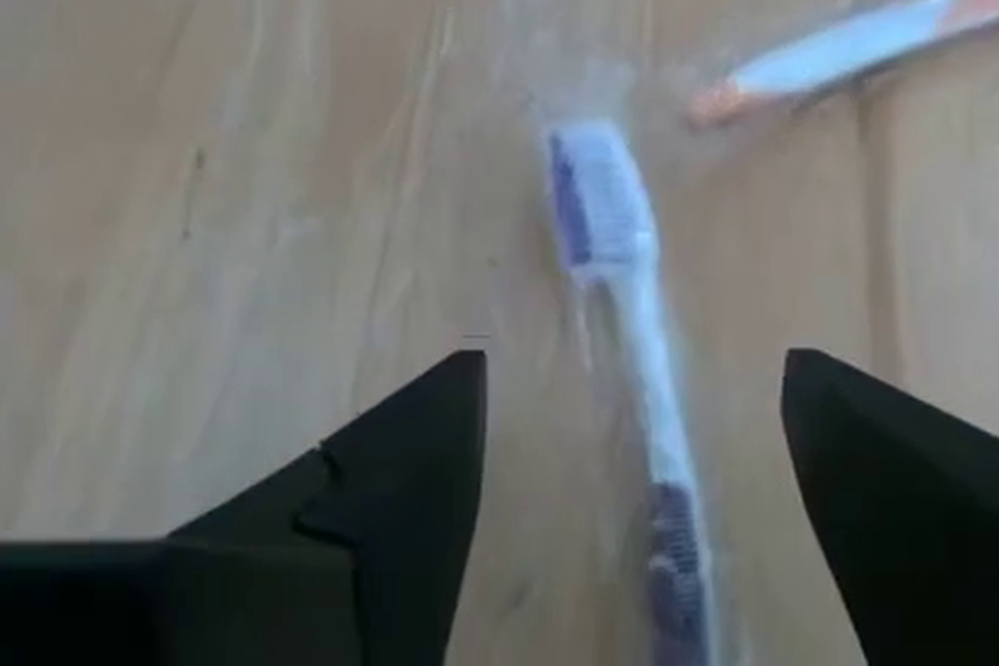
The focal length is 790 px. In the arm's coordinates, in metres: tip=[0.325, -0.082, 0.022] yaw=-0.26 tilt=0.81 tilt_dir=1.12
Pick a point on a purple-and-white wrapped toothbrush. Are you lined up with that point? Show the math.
Purple-and-white wrapped toothbrush: at (623, 319)
Spot straight below the gripper: (585, 421)
Offset right in the picture ≈ 0.007 m
Offset up in the picture ≈ 0.019 m
Picture right, in the arm's axes = (cos(yaw), sin(yaw)) = (cos(-0.26), sin(-0.26)) = (0.966, -0.257)
Picture up, in the arm's axes = (-sin(yaw), cos(yaw)) = (0.257, 0.966)
Move = offset right × picture right + offset up × picture up = 0.007 × (0.966, -0.257) + 0.019 × (0.257, 0.966) = (0.012, 0.017) m
Target = tip + move = (0.325, -0.082) + (0.012, 0.017) = (0.337, -0.065) m
Length of the move = √(0.012² + 0.017²) = 0.021 m
Lined up (within 0.02 m)? 0.021 ≥ 0.02, so no
